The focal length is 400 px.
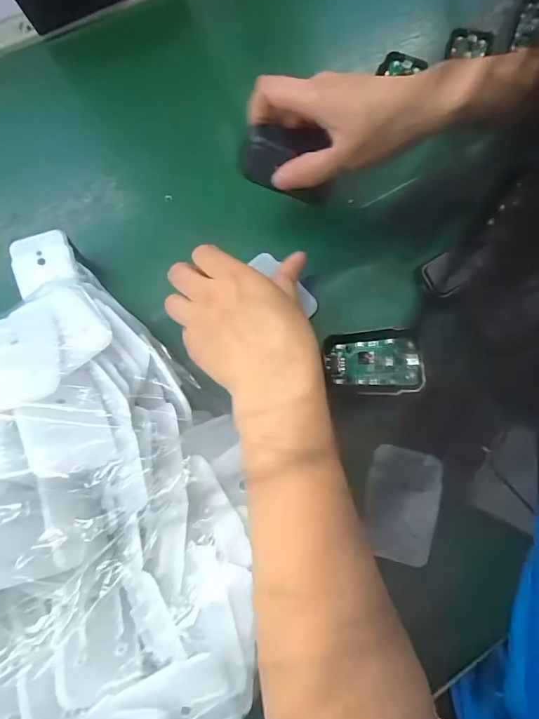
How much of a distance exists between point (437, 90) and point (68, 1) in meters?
0.449

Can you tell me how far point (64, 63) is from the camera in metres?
0.475

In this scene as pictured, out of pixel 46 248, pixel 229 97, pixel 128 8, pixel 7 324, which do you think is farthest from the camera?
pixel 229 97

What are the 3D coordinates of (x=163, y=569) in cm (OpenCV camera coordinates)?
(-5.7, 11.3, 26.3)

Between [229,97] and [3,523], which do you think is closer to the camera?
[3,523]

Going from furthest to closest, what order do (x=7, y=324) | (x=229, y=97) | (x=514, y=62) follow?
(x=229, y=97) > (x=7, y=324) > (x=514, y=62)

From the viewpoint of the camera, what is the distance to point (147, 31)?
0.461 meters

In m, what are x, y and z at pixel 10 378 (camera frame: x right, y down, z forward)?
(-0.145, 0.006, 0.254)

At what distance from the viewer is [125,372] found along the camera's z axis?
288 mm

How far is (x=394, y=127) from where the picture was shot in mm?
219

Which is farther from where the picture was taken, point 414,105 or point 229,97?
point 229,97

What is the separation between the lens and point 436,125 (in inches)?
8.56

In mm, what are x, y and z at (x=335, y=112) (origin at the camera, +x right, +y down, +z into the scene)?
(41, -154, 221)

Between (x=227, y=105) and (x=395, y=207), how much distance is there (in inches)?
19.70

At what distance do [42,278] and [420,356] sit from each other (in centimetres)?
29.0

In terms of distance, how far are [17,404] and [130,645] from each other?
145 millimetres

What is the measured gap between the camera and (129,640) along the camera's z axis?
265 millimetres

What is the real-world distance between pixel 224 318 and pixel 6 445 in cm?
12.7

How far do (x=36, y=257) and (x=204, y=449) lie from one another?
0.664ft

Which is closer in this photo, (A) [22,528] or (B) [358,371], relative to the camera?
(A) [22,528]

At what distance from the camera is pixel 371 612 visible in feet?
0.723

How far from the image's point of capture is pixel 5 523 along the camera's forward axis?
0.233m

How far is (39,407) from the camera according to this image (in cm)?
24.6
